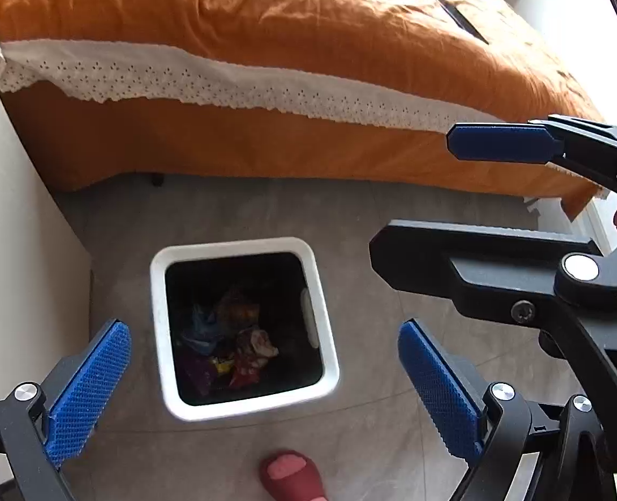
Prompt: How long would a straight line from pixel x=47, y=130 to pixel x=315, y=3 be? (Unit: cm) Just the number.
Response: 43.7

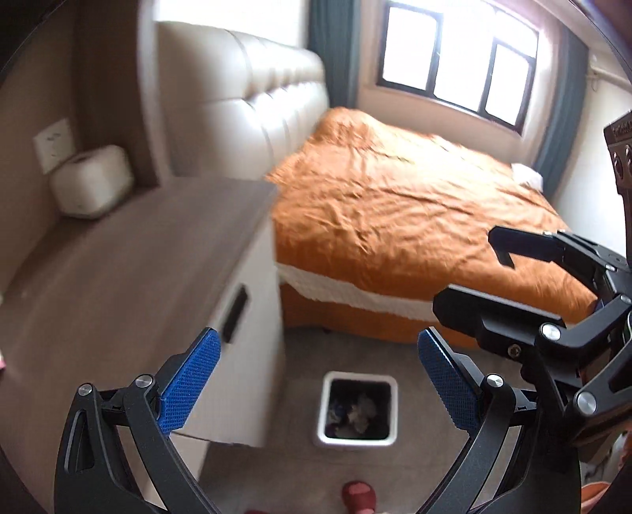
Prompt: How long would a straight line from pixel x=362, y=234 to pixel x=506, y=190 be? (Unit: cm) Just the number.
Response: 118.7

